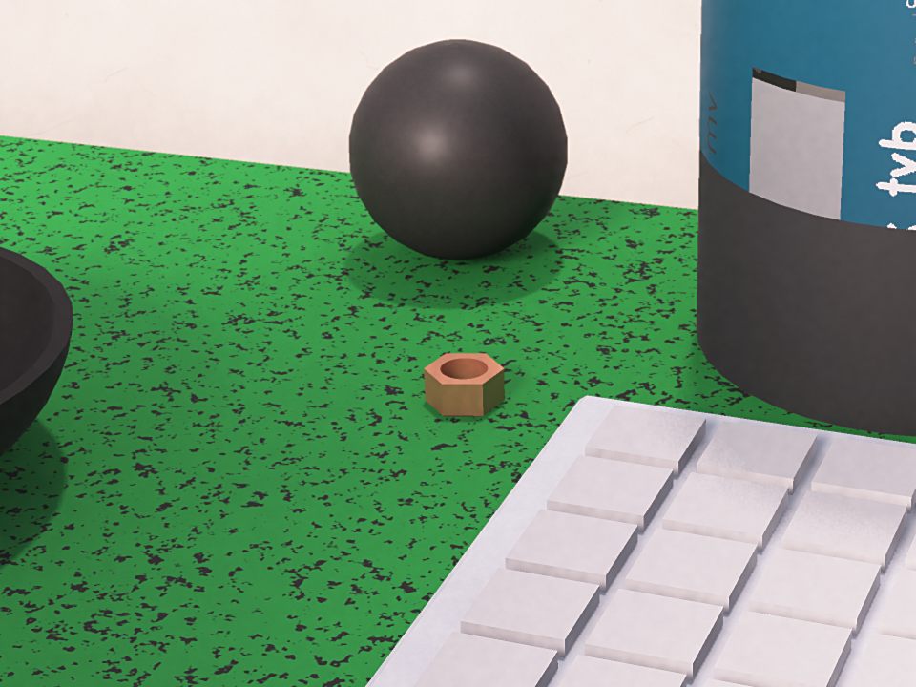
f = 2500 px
What distance separates the nut at [464, 385] from the camera? (in mm) Roughly is fine.
Answer:
455
Range to the ball at [458, 149]? (in mm) Roughly is fine.
Answer:
495
I want to know how far the spot at [880, 139] is from the camera. (in mm) Roughly is fine.
Answer:
425
When you look at this photo, can you tell me which of the two, the spot at [439, 242] or the spot at [846, 212], is positioned farther away from the camera that took it?
Answer:
spot at [439, 242]
